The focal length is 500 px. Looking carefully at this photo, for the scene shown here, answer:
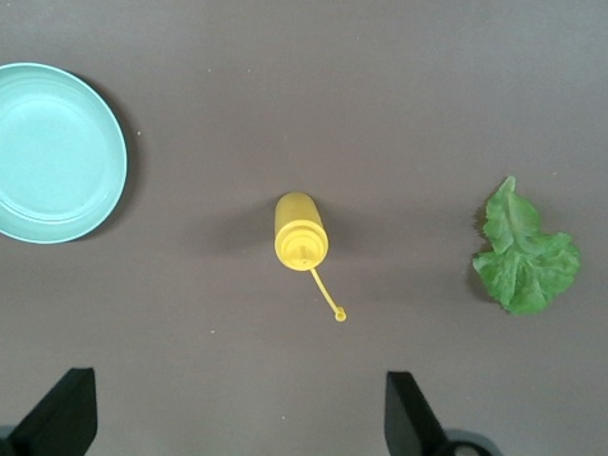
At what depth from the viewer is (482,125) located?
56.2 centimetres

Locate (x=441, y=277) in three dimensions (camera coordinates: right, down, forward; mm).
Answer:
(165, 60, 612)

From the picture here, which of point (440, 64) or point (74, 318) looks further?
point (74, 318)

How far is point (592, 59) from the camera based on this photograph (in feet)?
1.80

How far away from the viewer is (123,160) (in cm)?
52.7

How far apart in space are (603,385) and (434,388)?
21.9cm

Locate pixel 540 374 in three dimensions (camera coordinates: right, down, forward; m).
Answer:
(0.303, 0.188, 0.658)

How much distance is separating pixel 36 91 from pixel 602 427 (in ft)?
2.68

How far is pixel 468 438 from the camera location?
2.227 feet

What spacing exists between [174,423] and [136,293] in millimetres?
187

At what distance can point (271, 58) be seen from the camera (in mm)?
527

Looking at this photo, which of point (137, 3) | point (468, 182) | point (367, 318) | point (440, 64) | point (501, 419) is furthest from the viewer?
point (501, 419)

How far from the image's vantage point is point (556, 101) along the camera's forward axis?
55.9 cm

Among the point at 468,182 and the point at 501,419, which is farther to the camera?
the point at 501,419

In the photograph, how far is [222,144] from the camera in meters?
0.55

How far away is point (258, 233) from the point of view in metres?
0.58

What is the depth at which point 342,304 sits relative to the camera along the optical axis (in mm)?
614

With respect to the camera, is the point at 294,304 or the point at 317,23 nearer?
the point at 317,23

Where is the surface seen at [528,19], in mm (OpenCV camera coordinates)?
(241, -225, 532)

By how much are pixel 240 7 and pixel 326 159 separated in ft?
0.62

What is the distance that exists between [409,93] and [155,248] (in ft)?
1.12

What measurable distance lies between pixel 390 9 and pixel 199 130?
245 millimetres

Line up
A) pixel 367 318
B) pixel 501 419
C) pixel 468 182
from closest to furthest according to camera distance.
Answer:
pixel 468 182 < pixel 367 318 < pixel 501 419
